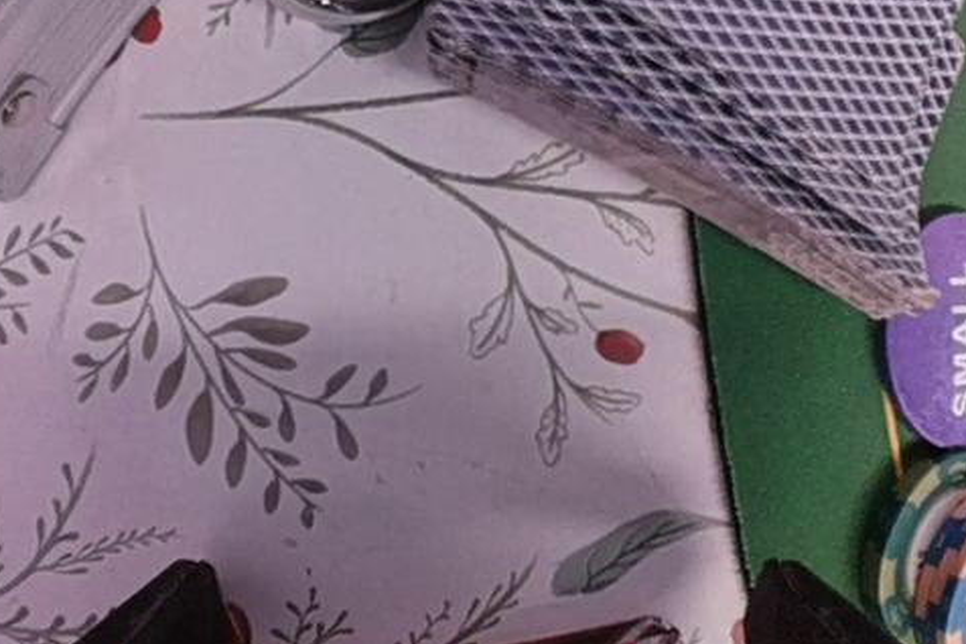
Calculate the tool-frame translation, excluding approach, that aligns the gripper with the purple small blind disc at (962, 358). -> You'd move 3.6 inches to the right and 0.9 inches up.
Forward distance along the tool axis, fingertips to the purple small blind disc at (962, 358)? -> Looks like 1.2 inches.
